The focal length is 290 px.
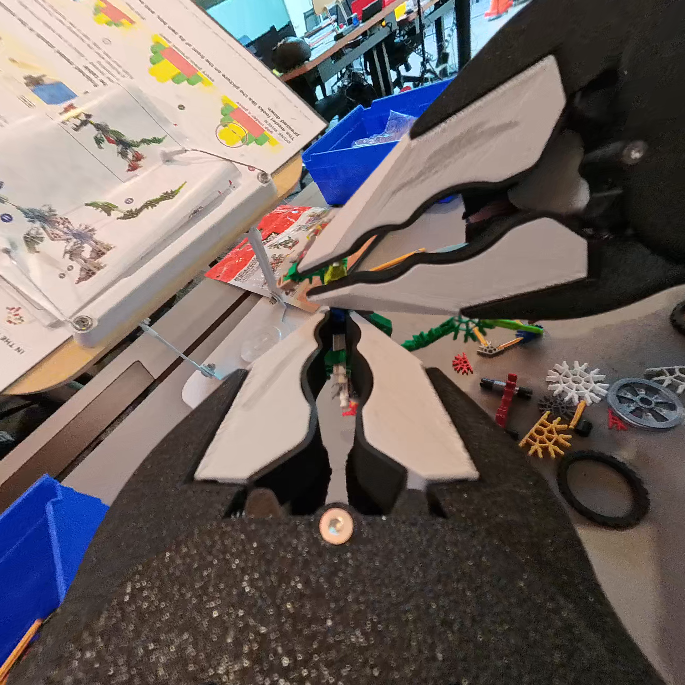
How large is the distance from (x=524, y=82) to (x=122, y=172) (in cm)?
30.3

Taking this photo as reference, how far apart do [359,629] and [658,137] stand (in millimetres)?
130

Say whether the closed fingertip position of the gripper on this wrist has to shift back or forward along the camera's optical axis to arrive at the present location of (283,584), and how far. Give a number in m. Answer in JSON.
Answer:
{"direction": "back", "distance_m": 0.107}

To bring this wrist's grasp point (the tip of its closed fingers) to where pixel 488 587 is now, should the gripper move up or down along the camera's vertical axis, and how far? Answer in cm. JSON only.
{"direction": "down", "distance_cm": 5.3}

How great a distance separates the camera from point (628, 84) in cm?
7.4

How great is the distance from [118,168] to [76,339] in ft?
0.502

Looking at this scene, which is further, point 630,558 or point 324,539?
point 630,558

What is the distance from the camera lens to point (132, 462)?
35.2 centimetres

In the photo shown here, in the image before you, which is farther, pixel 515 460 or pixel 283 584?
pixel 515 460

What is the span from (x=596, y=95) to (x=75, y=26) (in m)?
0.431

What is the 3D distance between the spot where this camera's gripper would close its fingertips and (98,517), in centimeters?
27.9

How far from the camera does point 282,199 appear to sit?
297 millimetres

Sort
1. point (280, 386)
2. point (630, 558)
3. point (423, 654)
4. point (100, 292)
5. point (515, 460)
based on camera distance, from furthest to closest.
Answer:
point (100, 292) > point (630, 558) > point (280, 386) > point (515, 460) > point (423, 654)

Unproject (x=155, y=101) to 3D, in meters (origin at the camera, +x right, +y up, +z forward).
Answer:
(-0.178, 0.230, 0.274)

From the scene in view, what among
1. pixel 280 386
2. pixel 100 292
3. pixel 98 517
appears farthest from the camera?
pixel 98 517

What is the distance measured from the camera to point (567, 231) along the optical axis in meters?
0.092

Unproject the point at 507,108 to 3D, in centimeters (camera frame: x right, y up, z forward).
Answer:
(4.8, 6.8, 8.4)

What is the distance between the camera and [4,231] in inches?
8.35

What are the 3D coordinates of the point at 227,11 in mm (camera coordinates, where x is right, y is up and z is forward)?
(-1781, 5105, 4434)

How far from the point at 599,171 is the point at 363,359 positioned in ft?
0.310

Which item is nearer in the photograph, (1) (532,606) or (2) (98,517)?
(1) (532,606)

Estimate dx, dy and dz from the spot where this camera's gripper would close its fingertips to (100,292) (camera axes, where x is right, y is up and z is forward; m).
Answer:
(-0.183, 0.022, 0.066)

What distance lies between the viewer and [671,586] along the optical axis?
15.4 centimetres

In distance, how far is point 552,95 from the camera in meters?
0.080

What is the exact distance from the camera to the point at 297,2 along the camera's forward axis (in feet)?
14.297

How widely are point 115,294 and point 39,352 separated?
2.69 inches

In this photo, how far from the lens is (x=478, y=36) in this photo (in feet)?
11.672
